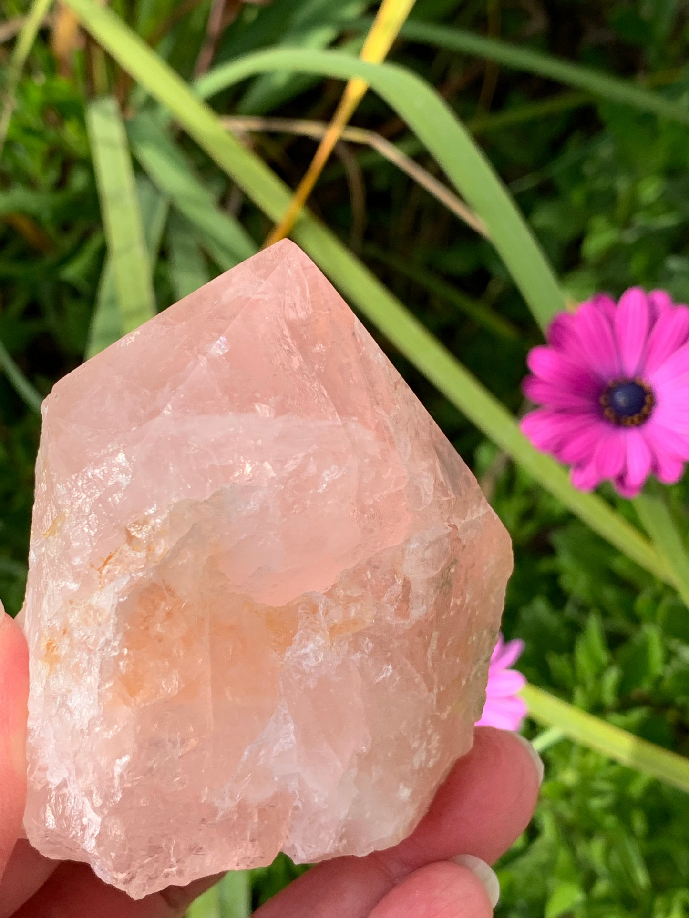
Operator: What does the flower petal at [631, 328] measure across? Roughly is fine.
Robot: 1 cm
